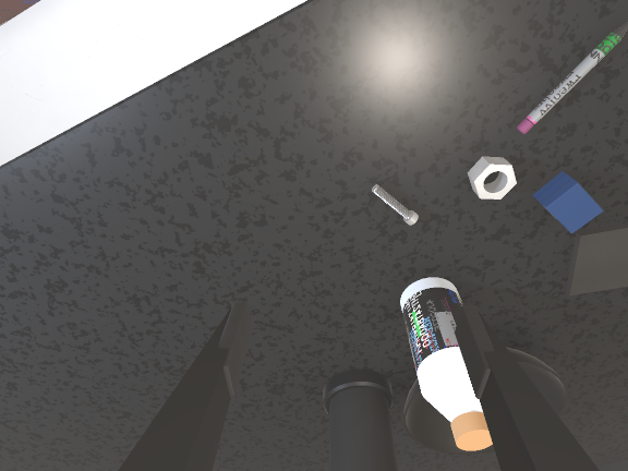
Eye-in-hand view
Operator: In the wrist camera image, what side-to-side and up-down translation aligns the tool tip with the bottle (inches)?
Robot: right: 3 / down: 6
Operator: The pen: how far in front of the fingers, along the direction the hand points (inches)?
Robot: 7
Operator: Is the tool tip closer to the nut or the bolt?
Robot: bolt
Operator: Compute the lateral displacement of the block @ (568, 202) from the center of the fingertips. Report lengths in inches.
Robot: right: 7
